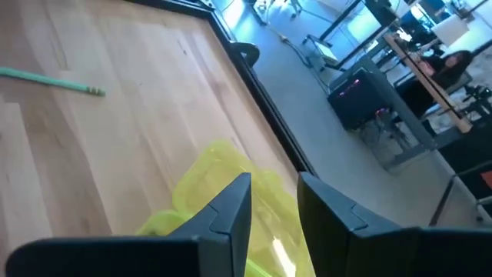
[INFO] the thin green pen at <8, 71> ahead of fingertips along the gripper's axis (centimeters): 17.8
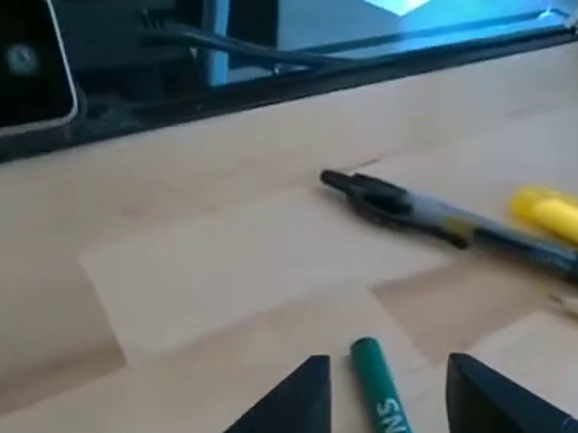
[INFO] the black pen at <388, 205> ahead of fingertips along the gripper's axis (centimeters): 7.7
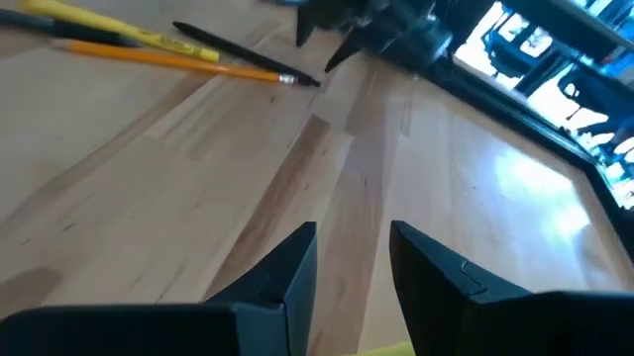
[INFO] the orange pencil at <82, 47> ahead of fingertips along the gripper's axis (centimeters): 15.1
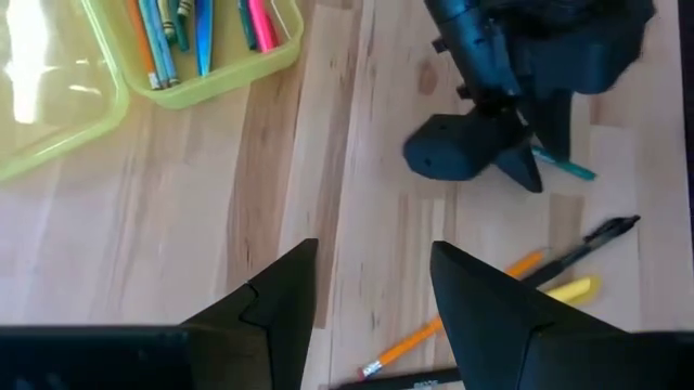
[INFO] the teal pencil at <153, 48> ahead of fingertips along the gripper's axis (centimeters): 21.8
